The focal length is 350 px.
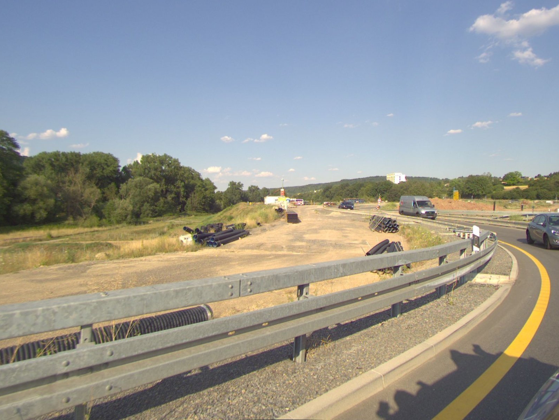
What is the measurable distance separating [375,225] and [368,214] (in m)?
18.8

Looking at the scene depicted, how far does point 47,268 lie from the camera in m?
13.7

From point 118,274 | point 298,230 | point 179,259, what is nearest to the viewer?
point 118,274

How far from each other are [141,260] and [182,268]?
4.25 metres

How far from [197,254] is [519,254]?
1495cm

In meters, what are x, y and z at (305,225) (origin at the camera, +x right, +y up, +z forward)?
(2.58, -1.50, 33.66)

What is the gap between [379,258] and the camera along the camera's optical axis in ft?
42.7

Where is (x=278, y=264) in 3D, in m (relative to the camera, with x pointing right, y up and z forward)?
(-0.02, -2.27, 15.10)

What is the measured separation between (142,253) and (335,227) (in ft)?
58.4

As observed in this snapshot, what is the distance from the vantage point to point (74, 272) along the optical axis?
12885 mm

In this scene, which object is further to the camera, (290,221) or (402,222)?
(290,221)

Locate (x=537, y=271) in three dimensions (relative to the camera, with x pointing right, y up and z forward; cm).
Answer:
(669, -153, 895)

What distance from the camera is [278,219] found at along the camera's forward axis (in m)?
41.5

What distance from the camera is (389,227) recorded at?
96.4 ft

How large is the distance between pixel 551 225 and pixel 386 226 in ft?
50.3

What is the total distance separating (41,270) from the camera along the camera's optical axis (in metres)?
13.3

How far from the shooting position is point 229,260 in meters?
16.1

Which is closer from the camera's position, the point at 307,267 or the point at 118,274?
the point at 118,274

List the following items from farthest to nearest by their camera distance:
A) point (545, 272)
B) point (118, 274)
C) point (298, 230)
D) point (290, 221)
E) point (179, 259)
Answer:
1. point (290, 221)
2. point (298, 230)
3. point (179, 259)
4. point (118, 274)
5. point (545, 272)

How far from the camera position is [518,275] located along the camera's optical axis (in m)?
8.18

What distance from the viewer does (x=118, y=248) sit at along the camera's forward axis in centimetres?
2124

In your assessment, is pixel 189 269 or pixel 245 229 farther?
pixel 245 229

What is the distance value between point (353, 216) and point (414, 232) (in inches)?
807
